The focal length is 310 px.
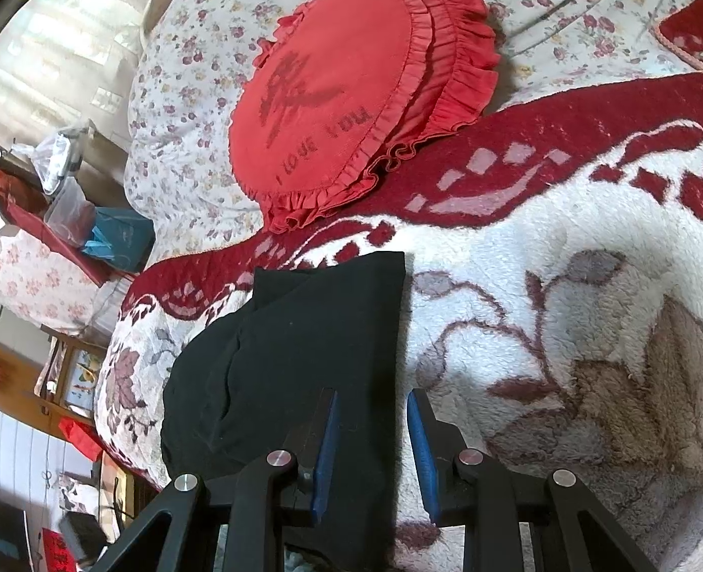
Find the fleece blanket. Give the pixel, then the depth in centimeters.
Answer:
(592, 315), 10.5 centimeters

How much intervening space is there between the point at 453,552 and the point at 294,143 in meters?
0.38

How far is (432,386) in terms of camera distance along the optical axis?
0.15 metres

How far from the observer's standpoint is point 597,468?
7.7cm

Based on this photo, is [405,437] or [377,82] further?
[377,82]

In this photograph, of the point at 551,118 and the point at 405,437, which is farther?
the point at 551,118

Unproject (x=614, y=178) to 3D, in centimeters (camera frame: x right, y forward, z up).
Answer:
(14.4, 11.9, 6.6)

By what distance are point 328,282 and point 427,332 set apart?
0.08m

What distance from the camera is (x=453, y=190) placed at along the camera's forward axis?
205 mm

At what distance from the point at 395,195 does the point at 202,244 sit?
51.8 cm

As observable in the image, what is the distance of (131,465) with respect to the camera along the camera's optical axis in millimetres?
425

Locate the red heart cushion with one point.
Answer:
(345, 98)

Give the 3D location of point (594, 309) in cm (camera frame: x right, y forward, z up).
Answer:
(10.6, 10.5, -0.7)

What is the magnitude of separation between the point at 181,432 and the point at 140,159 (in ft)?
2.60

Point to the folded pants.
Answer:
(309, 366)

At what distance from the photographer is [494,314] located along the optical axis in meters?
0.14

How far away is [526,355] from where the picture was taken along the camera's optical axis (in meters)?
0.12

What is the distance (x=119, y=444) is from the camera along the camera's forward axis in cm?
43.0

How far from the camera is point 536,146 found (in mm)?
167

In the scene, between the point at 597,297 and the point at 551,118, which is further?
the point at 551,118
